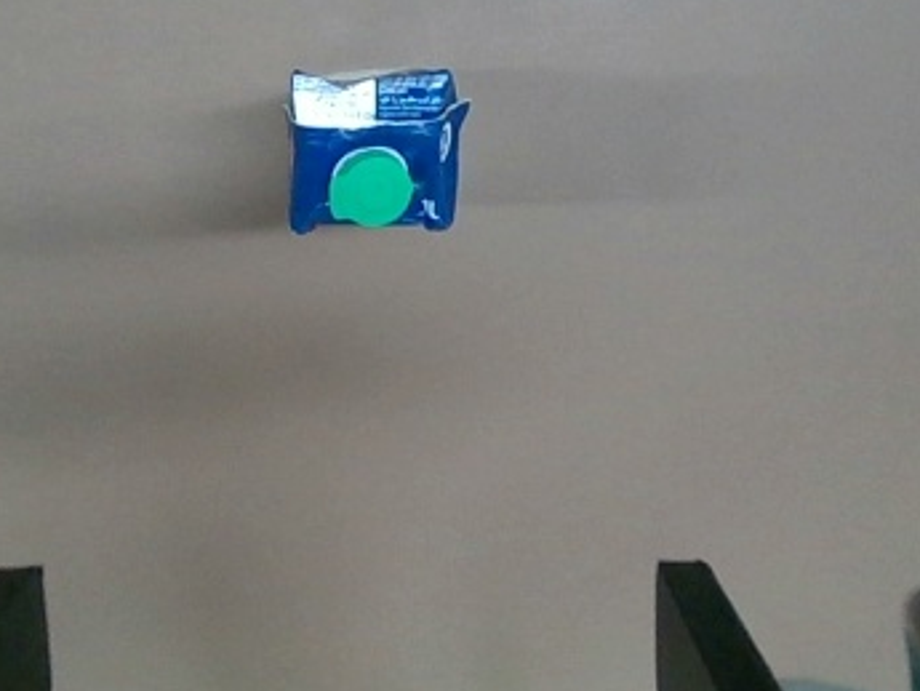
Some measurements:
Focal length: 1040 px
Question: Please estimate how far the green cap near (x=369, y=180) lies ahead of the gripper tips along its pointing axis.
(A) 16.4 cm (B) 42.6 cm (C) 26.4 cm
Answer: (C) 26.4 cm

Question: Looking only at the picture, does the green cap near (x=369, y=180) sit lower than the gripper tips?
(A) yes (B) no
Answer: (B) no

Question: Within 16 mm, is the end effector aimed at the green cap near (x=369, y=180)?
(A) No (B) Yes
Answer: (A) No

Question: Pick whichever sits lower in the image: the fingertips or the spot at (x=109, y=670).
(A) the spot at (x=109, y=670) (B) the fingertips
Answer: (A) the spot at (x=109, y=670)

